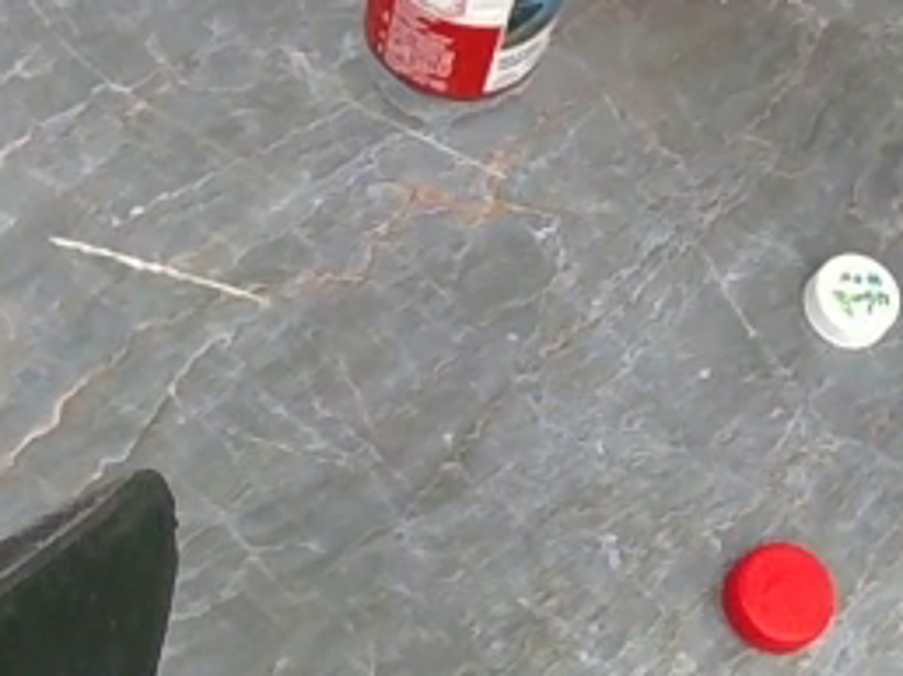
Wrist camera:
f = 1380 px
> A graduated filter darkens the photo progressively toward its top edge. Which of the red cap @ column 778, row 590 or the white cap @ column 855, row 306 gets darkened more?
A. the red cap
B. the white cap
B.
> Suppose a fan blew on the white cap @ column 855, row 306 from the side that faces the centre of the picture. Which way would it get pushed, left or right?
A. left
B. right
B.
